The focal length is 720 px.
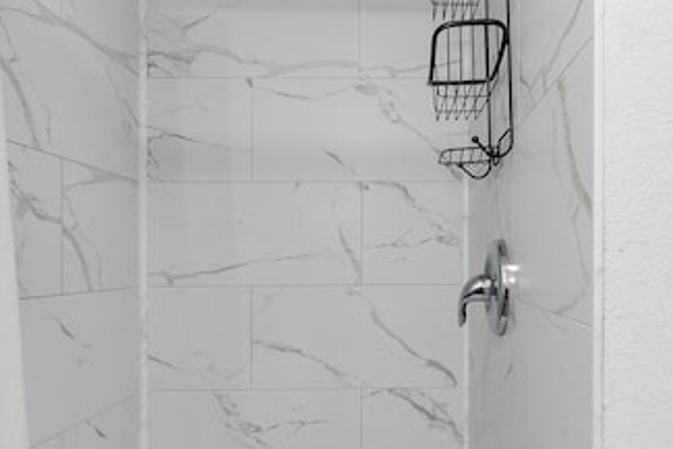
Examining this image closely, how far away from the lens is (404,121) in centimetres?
196

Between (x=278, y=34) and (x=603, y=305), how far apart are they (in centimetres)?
152

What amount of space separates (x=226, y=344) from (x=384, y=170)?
63 cm

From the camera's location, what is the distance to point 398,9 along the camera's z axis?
1.98 meters

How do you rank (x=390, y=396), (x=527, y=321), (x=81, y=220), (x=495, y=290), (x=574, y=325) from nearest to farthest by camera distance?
(x=574, y=325) < (x=527, y=321) < (x=495, y=290) < (x=81, y=220) < (x=390, y=396)

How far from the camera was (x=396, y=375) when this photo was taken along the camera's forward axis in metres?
1.93

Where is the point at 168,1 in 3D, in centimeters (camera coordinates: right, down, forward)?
(-44, -59, 202)

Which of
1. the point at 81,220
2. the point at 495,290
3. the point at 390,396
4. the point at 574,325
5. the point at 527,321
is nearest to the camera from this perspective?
the point at 574,325

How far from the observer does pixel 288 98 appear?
1.99 meters

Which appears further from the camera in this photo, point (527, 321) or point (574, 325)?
point (527, 321)

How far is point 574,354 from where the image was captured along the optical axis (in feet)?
2.46

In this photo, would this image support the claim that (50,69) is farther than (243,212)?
No

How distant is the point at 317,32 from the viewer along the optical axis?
6.55ft

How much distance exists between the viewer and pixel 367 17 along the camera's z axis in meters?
1.99

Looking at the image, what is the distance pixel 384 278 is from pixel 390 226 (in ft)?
0.47

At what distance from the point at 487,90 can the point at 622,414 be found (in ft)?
3.68

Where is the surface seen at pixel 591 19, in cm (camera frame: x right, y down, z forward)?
(25, -20, 70)

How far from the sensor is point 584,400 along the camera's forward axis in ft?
2.29

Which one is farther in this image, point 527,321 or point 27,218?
point 27,218

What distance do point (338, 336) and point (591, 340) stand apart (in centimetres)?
132

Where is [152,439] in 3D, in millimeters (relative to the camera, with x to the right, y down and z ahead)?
(-487, 578, 1950)

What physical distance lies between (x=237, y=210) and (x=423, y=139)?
54cm

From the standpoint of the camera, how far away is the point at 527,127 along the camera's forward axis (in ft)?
3.65
